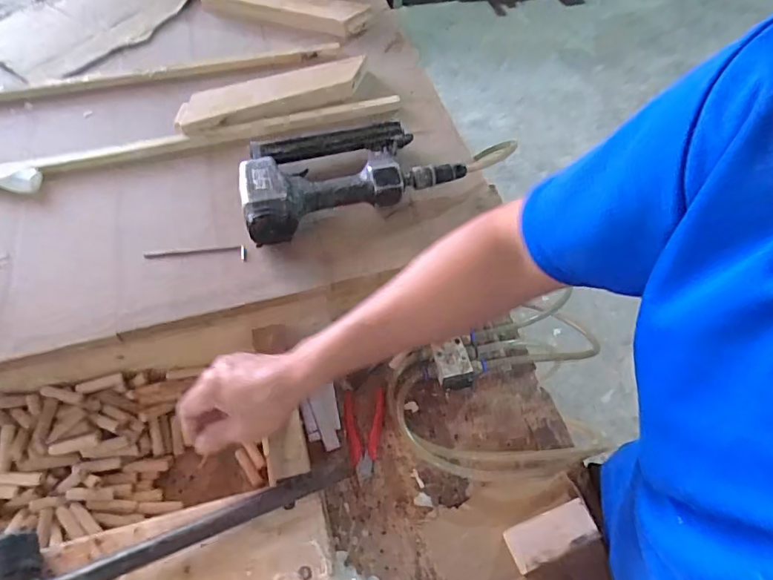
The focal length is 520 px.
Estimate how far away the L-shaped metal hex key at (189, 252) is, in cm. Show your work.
Endpoints: (144, 253), (247, 255)
Physical span: about 12.5 cm
Span in pixels = sqrt((247 - 144)^2 + (255 - 253)^2) = 103 px
Distance = focal length * physical span / span in pixels = 520 * 12.5 / 103 = 63.1 cm
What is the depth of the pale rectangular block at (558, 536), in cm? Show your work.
Endpoints: (510, 554), (591, 517)
Physical span: about 9.3 cm
Span in pixels = sqrt((591 - 510)^2 + (554 - 517)^2) = 89 px
Distance = focal length * physical span / span in pixels = 520 * 9.3 / 89 = 54.3 cm
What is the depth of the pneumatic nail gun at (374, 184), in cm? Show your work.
Endpoints: (243, 219), (464, 164)
Physical span: about 29.6 cm
Span in pixels = sqrt((464 - 243)^2 + (219 - 164)^2) = 228 px
Distance = focal length * physical span / span in pixels = 520 * 29.6 / 228 = 67.5 cm
